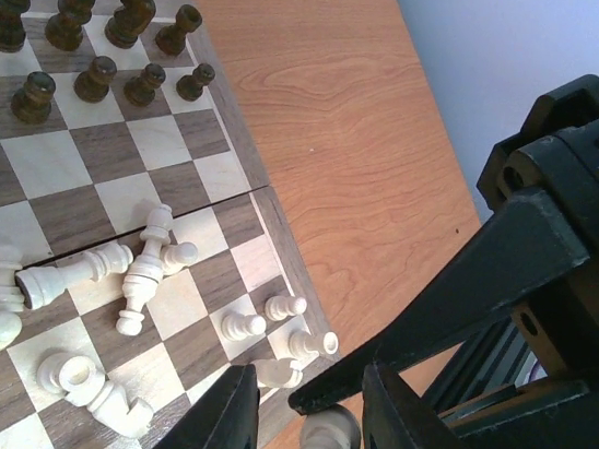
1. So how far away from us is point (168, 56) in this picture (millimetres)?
268 millimetres
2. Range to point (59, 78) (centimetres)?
22 centimetres
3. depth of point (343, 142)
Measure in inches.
16 inches
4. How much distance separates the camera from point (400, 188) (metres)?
0.46 metres
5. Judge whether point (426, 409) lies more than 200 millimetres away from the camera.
no
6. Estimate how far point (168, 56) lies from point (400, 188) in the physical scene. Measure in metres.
0.28 metres
